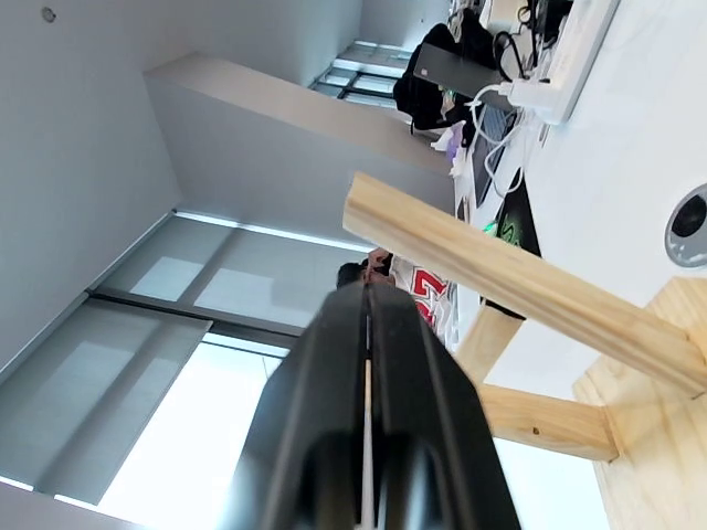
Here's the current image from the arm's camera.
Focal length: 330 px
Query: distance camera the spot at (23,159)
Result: About 68.5 inches
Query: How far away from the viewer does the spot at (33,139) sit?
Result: About 69.4 inches
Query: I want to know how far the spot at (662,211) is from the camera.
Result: About 10.3 inches
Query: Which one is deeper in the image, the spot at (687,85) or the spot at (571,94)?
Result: The spot at (571,94)
